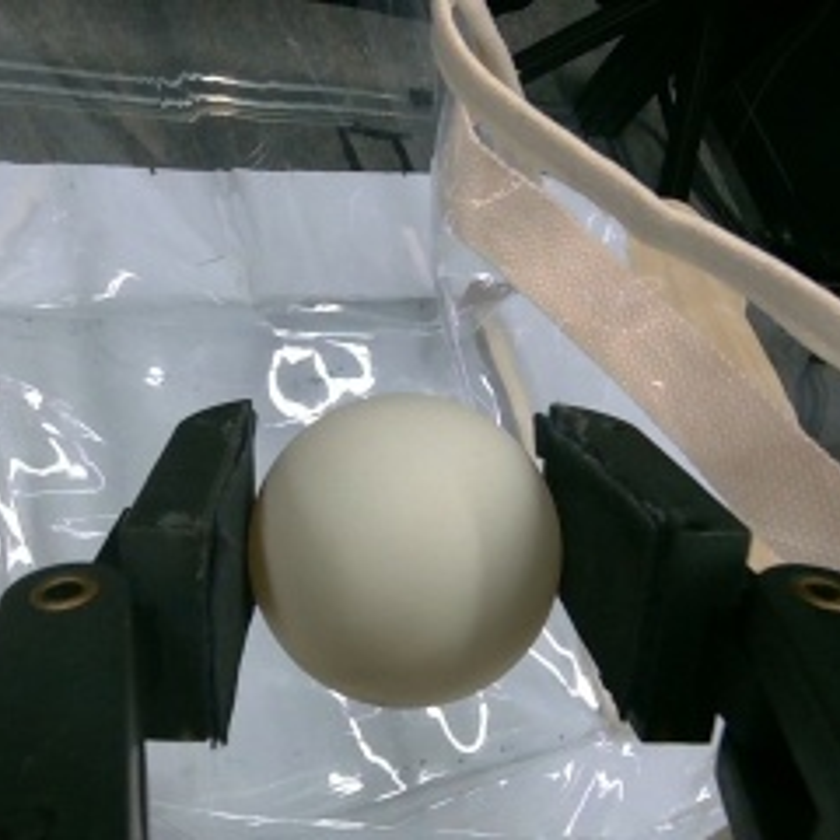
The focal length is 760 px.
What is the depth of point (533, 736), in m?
0.288
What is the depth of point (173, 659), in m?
0.074
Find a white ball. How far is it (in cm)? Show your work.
Pixel: (404, 519)
Edge pixels: (253, 551), (558, 551)
Apparent span = 558 - 253 = 305 px
Real span ≈ 3.6 cm
Distance = focal length * real span / apparent span = 760 * 3.6 / 305 = 9.0 cm
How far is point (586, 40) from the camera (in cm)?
122.6
